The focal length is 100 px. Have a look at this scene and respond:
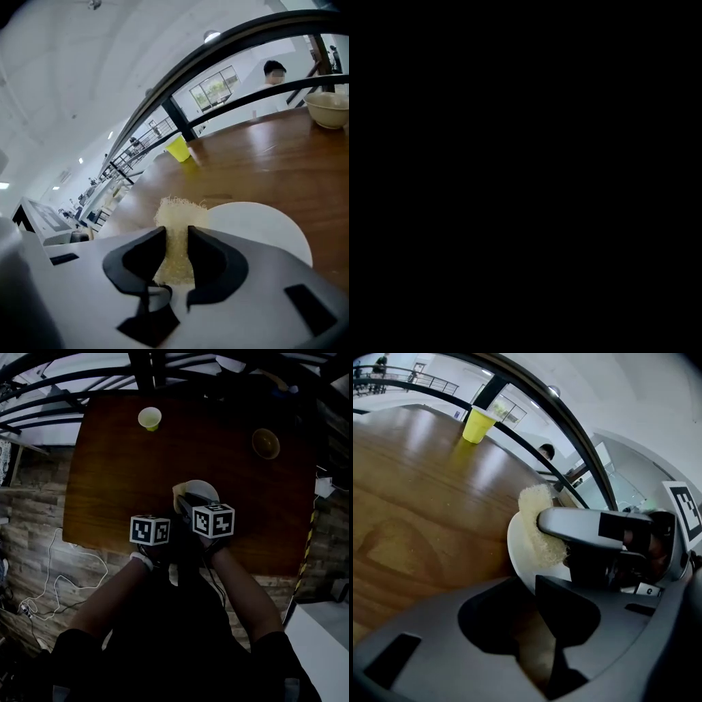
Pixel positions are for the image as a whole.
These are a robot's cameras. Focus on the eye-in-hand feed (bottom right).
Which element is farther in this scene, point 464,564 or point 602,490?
point 602,490

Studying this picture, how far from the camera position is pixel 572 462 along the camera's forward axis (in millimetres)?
2814

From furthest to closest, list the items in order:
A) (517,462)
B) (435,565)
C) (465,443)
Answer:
(517,462), (465,443), (435,565)

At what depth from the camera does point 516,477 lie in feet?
0.838

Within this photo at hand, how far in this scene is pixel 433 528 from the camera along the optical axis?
7.8cm

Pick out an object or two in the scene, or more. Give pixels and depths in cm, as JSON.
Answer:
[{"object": "sponge", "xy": [545, 547], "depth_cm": 10.3}]

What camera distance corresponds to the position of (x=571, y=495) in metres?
0.438

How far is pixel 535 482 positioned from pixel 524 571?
0.296m

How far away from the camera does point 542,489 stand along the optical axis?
110mm

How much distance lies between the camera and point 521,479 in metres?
0.269

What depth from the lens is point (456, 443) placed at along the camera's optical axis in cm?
15.3

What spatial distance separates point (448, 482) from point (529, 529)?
12.2 cm

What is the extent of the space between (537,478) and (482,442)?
0.230 m

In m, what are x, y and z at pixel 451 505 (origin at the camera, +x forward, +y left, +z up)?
(0.101, 0.087, 0.025)

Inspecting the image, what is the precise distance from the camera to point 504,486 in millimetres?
193

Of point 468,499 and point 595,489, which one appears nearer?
point 468,499

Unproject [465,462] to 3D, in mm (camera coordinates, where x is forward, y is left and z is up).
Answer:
(148, 110, 115)

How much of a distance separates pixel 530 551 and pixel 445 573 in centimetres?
10.8
